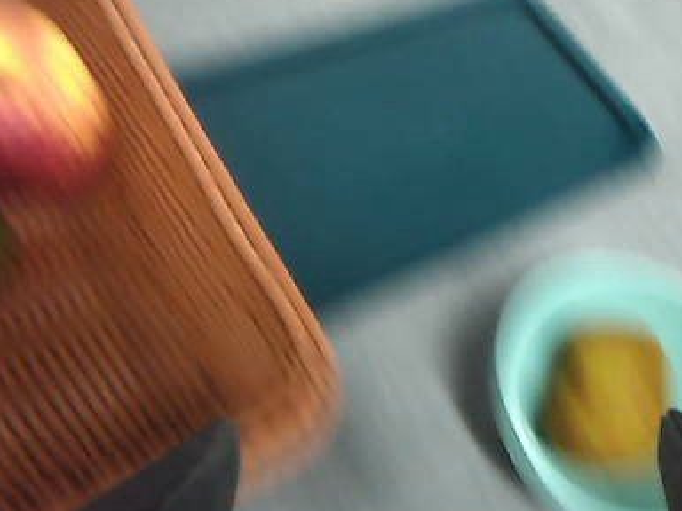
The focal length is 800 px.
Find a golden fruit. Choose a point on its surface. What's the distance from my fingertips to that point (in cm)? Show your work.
Where the fingertips would meet: at (458, 437), depth ≈ 12.3 cm
Golden fruit: at (602, 394), depth ≈ 33.8 cm
Forward = object depth − fingertip depth = 33.8 − 12.3 = 21.5 cm
Right of the fingertips ≈ 6.2 cm
Down from the fingertips ≈ 3.3 cm
Total distance = √(forward² + right² + down²) = √(21.5² + 6.2² + 3.3²) = 22.6 cm
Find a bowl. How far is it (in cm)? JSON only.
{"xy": [524, 350], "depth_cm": 35.6}
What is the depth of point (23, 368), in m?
0.313
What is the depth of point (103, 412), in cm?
31.3
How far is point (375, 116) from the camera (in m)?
0.437
